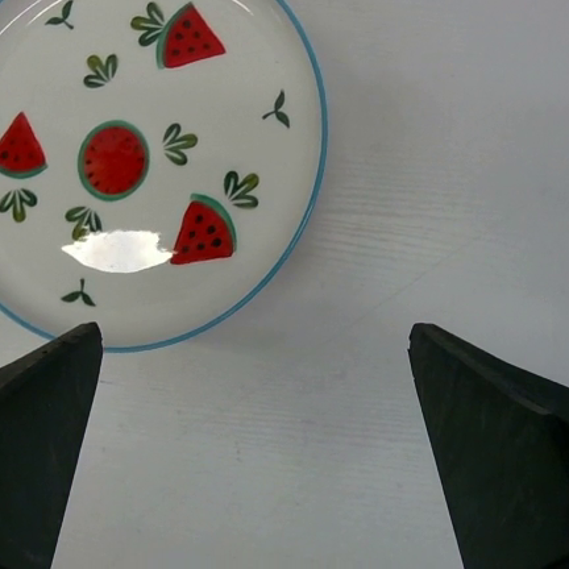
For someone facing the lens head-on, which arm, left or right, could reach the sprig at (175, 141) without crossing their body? right
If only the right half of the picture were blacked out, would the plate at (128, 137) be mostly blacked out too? no
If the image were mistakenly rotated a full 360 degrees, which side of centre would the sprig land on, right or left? left
